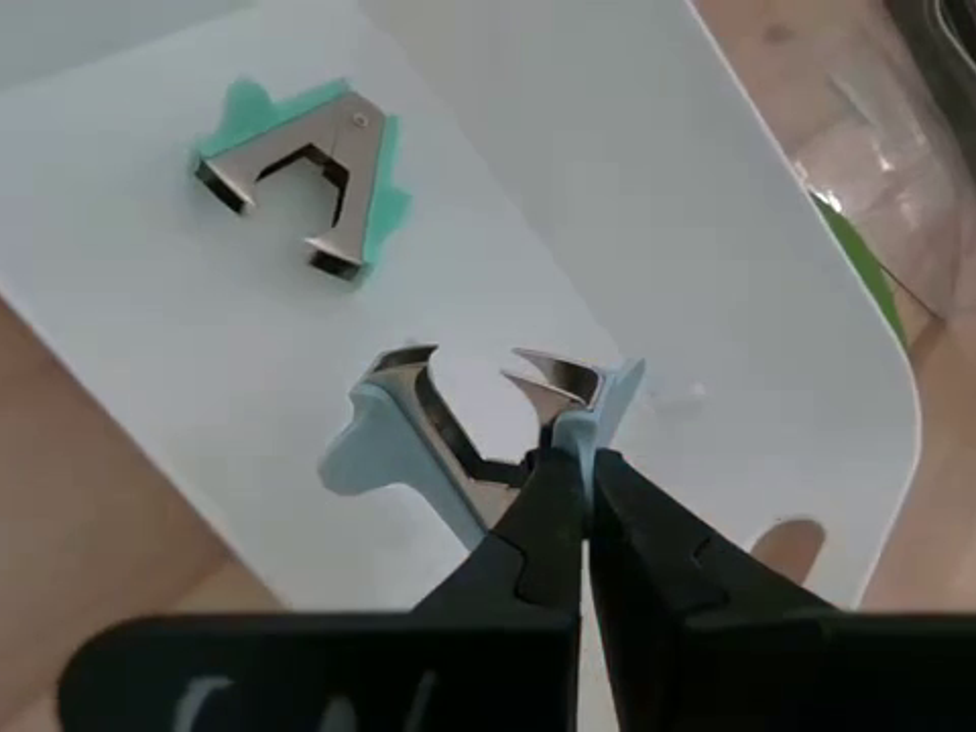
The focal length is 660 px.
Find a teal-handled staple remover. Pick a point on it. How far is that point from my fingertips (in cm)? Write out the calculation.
Where the fingertips would meet: at (586, 486), depth ~ 11.0 cm
Teal-handled staple remover: at (324, 125), depth ~ 16.0 cm
Ahead = object depth - fingertip depth = 16.0 - 11.0 = 5.0 cm
Right of the fingertips ~ -5.9 cm
Down from the fingertips ~ -7.9 cm
Total distance = sqrt(ahead**2 + right**2 + down**2) = sqrt(5.0**2 + (-5.9)**2 + (-7.9)**2) = 11.1 cm
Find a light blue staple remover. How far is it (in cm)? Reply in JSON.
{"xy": [405, 446], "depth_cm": 12.7}
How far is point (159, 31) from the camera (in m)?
0.15
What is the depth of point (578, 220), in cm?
19.3
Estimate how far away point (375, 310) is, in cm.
17.0
